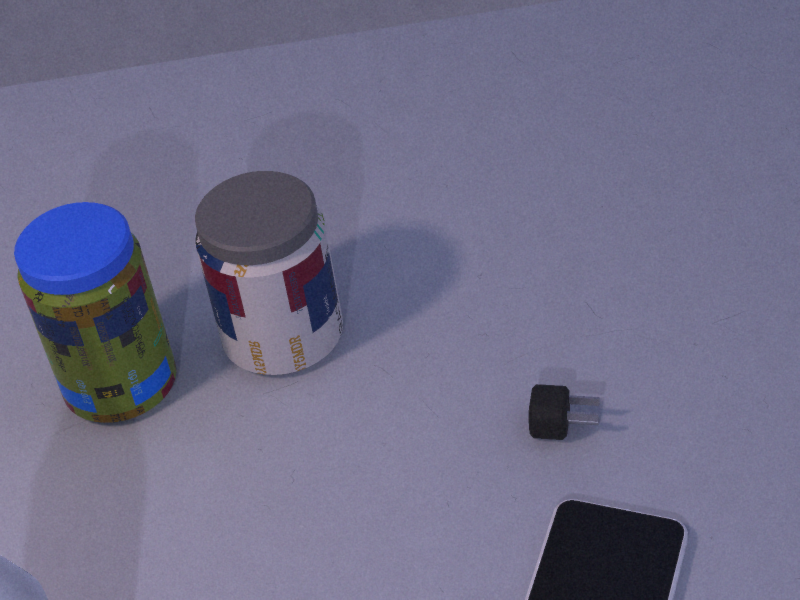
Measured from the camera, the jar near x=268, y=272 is 91.5 cm away.
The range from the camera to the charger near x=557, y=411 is 90.2 cm.
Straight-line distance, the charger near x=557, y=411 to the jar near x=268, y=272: 19.2 cm.
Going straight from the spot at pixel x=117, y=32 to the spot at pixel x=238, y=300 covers 213.3 cm.
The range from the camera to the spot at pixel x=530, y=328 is 98.9 cm.
